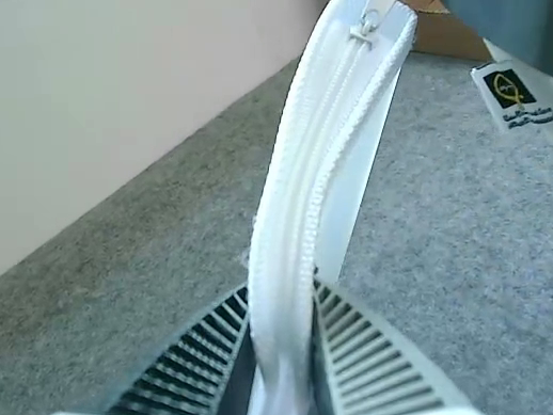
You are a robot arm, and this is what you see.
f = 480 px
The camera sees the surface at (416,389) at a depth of 8.6 centimetres.
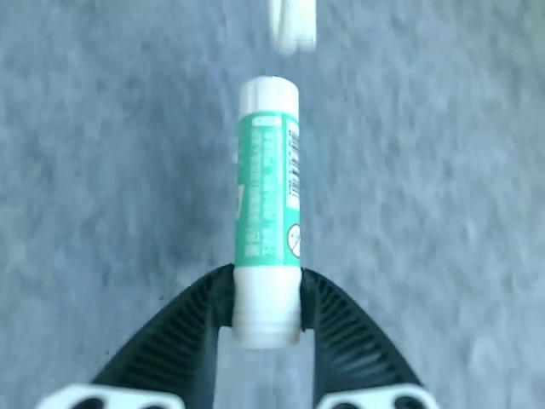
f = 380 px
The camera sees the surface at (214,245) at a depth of 16.1 centimetres.
